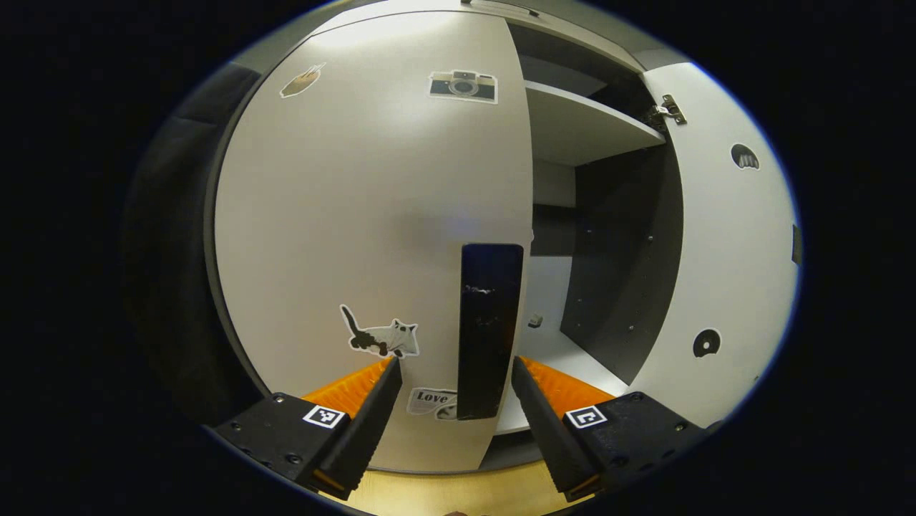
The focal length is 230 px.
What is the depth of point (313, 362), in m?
0.14
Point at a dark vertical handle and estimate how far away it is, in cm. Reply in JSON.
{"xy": [491, 260], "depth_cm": 10.3}
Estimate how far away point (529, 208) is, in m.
0.14
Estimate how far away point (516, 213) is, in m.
0.14
